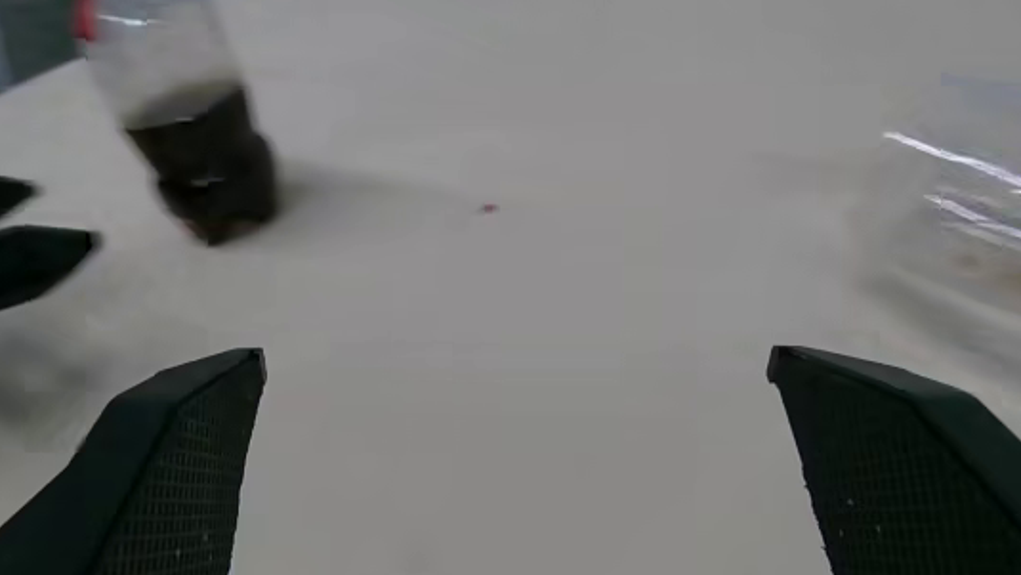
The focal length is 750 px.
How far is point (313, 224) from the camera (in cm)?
37.2
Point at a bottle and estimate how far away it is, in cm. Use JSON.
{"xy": [157, 52], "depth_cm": 31.7}
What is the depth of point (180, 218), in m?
0.367
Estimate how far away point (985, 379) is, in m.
0.218
